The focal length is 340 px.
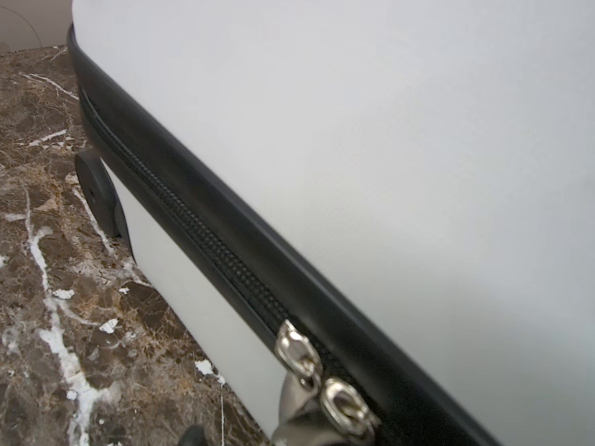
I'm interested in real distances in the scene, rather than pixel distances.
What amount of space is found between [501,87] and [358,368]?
2.03 inches

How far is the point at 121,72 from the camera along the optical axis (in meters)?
0.108

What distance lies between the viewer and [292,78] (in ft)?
0.232

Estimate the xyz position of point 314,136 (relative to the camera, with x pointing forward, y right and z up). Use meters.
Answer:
(0.069, 0.003, 0.016)

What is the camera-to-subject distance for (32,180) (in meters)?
0.265

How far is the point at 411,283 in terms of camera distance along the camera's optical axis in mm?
63

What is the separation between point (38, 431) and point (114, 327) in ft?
0.192

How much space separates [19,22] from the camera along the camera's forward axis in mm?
472

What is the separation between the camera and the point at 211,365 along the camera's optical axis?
0.189 meters

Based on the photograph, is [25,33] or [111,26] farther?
[25,33]

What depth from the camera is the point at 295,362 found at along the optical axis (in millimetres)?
77

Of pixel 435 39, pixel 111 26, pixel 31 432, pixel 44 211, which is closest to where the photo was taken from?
pixel 435 39

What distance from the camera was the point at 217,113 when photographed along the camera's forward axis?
8.5cm

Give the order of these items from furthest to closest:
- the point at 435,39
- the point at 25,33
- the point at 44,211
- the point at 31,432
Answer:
the point at 25,33 > the point at 44,211 > the point at 31,432 > the point at 435,39

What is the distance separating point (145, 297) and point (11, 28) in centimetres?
51.2

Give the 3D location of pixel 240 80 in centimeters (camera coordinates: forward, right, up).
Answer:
(7.9, -1.3, 3.0)

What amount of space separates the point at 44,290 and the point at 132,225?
0.098 metres

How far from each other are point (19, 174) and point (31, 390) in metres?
0.190

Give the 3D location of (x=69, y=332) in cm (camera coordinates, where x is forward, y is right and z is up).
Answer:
(18.3, -13.5, -6.0)

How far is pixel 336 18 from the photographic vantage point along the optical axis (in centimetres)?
6.4

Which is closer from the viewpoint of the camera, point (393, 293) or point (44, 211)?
point (393, 293)

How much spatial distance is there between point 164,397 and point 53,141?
0.267m

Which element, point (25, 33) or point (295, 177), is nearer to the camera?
point (295, 177)
